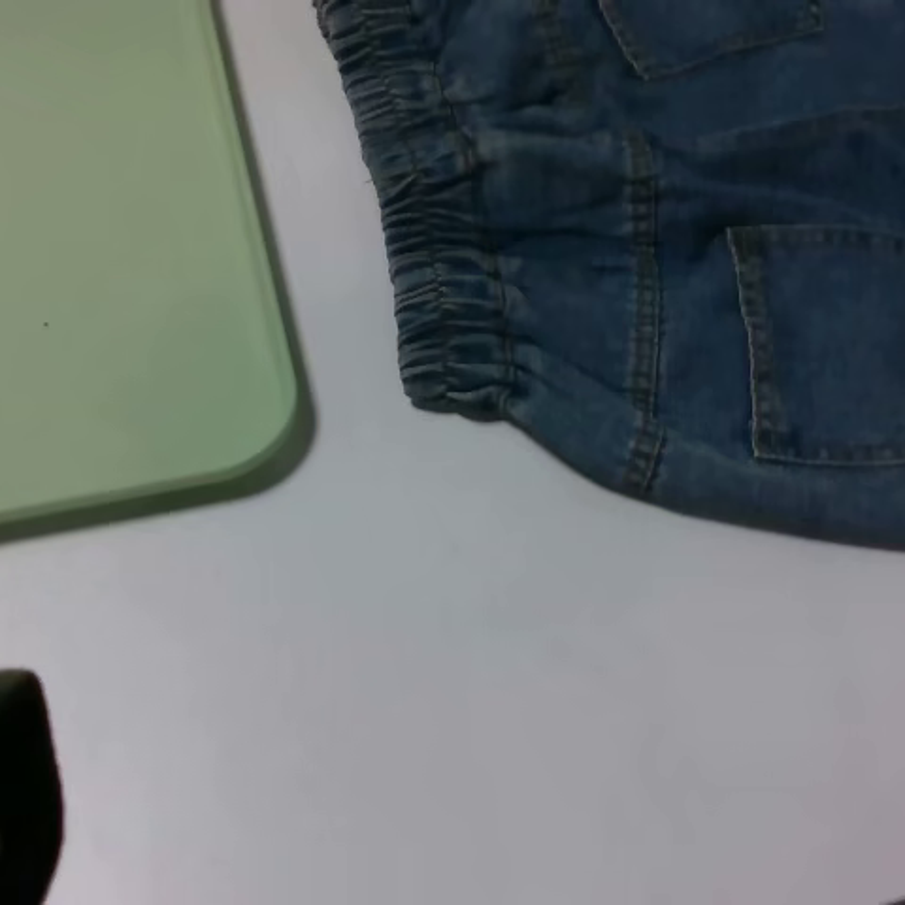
<question>Estimate the camera's range to the shorts at [717, 247]. I need it in cm. Reply in plain English.</question>
<answer>It's about 46.4 cm away.</answer>
<question>Do we move right or left to line up with the shorts at [717, 247]? Reply in plain English.</question>
<answer>Right, no doubt.</answer>
